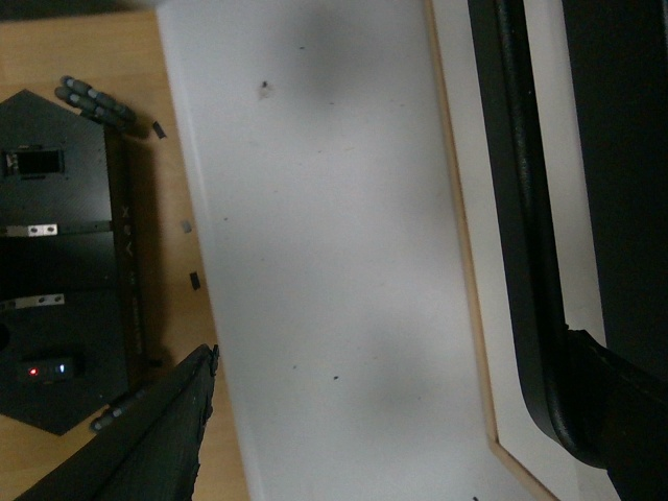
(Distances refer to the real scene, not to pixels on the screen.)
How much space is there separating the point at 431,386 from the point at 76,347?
800mm

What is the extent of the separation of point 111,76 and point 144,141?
16.3 centimetres

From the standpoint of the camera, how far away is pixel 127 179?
3.063 ft

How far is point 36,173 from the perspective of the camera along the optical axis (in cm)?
80.8

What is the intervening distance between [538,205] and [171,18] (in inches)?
9.49

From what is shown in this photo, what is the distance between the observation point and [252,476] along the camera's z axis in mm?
249

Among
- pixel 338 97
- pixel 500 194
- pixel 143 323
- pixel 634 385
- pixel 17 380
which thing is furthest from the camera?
pixel 143 323

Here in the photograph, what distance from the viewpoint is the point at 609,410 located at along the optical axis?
81 millimetres

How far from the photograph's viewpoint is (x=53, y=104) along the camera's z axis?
811 mm

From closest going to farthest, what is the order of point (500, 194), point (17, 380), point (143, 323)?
point (500, 194) < point (17, 380) < point (143, 323)

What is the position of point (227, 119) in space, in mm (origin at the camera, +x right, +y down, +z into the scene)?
(-63, -80, 243)

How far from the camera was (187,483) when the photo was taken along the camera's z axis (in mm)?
86

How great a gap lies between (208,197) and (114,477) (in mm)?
196

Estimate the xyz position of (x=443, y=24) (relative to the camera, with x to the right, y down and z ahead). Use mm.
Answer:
(61, -130, 232)

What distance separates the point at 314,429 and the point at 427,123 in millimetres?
200

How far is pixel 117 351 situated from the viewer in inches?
32.31

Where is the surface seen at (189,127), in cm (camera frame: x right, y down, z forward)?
(-8.5, -7.4, 24.1)

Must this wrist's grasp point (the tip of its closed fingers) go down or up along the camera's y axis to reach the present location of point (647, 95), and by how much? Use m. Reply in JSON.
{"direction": "up", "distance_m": 0.058}

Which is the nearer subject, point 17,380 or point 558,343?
point 558,343

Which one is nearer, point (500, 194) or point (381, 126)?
point (500, 194)

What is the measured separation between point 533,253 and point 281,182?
18.1 cm

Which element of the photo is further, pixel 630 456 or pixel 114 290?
pixel 114 290

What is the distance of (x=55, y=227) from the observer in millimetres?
809

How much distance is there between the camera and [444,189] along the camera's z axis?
25.9 centimetres

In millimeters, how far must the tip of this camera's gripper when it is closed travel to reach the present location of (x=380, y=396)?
170

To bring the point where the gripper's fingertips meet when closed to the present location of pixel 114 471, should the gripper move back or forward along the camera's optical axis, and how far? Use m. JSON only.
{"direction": "back", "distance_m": 0.037}

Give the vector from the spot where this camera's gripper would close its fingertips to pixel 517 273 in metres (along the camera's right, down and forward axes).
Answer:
(0.034, -0.018, -0.006)
